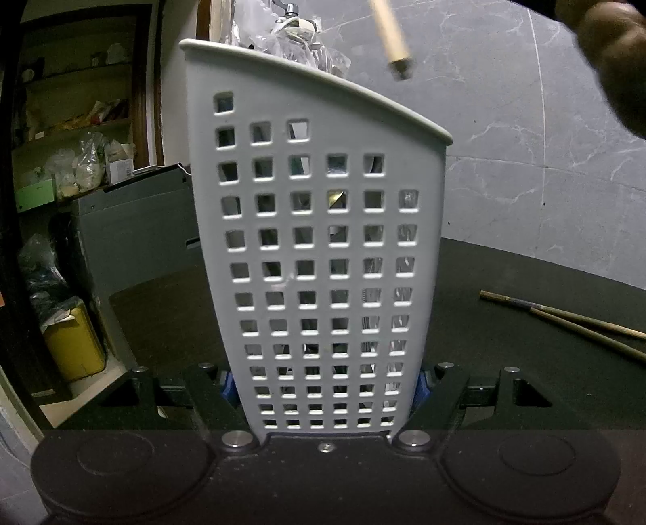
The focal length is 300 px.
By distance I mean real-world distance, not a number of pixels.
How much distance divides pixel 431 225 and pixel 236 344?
66 millimetres

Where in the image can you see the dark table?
[525, 363]

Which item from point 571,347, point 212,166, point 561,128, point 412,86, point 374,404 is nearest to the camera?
point 212,166

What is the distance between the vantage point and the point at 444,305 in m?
0.27

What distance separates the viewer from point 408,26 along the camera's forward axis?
38.9 cm

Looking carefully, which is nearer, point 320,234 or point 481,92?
point 320,234

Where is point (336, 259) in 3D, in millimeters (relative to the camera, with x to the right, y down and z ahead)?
(3, -4, 80)

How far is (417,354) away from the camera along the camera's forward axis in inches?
3.55

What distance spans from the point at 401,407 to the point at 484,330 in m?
0.17

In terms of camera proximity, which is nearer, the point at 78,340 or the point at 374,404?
the point at 374,404

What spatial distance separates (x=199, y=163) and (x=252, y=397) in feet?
0.25

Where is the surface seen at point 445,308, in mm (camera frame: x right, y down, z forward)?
(112, 30, 267)

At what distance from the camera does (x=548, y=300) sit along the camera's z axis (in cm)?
26.6

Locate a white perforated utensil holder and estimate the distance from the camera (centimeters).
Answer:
(318,225), 7.5 centimeters

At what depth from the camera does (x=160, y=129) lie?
136.6 cm

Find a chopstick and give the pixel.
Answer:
[393, 36]

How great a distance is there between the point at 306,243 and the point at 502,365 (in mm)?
185

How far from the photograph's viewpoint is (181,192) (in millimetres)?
940

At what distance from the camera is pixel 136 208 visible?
0.81 metres

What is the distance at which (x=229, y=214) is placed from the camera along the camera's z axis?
0.07 m

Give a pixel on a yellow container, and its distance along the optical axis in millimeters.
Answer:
(74, 343), 1029 millimeters
